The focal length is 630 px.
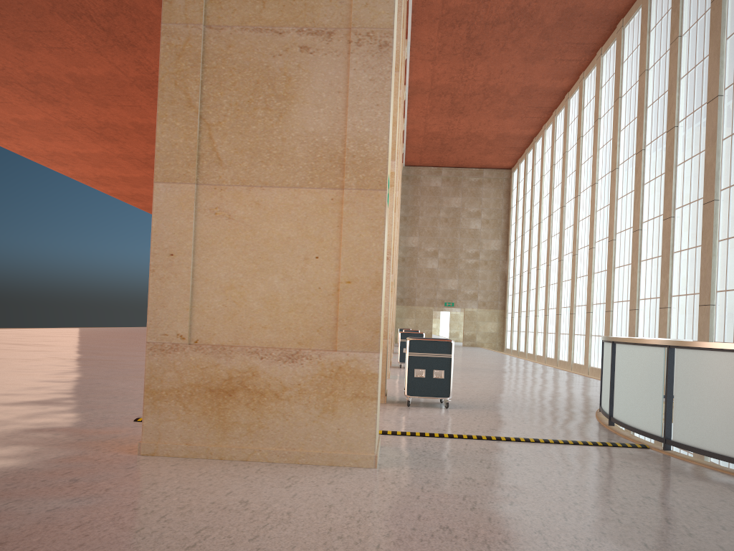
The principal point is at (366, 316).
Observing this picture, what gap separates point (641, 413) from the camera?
1089 cm

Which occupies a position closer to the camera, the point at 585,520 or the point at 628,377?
the point at 585,520

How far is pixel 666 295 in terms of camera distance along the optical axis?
2463 centimetres

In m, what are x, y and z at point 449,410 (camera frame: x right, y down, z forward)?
(1.79, 2.04, 13.83)

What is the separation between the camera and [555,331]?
4150cm

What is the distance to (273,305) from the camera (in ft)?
26.7

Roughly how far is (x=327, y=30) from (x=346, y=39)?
27 cm

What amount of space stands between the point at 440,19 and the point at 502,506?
1212 inches

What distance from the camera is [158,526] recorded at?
544 cm

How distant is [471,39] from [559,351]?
19.6 m

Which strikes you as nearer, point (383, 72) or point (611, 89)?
point (383, 72)

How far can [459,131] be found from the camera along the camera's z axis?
5035 cm

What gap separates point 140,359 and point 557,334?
26.7m

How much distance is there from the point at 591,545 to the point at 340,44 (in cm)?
649

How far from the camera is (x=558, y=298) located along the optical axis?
41338 mm

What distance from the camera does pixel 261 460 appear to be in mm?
8070

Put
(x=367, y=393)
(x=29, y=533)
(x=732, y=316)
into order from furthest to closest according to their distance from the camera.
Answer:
(x=732, y=316)
(x=367, y=393)
(x=29, y=533)

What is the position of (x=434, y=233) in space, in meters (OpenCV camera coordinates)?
(6.60, -8.14, 61.84)

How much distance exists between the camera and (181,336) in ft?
26.8

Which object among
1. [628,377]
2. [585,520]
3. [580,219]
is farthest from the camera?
[580,219]

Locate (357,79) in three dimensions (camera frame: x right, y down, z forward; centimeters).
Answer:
(-12, -303, 810)

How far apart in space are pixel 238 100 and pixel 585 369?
99.6 ft

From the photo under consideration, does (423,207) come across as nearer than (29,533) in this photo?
No
